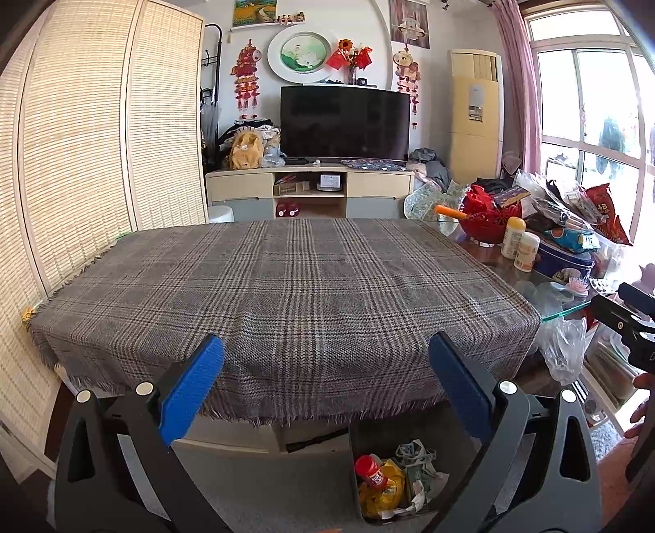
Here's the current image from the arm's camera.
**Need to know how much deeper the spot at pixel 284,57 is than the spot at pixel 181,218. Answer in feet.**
~1.8 feet

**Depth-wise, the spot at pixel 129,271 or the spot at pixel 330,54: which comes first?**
the spot at pixel 129,271

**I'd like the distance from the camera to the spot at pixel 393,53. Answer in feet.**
~5.4 feet

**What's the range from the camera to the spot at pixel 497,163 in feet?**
~5.2 feet

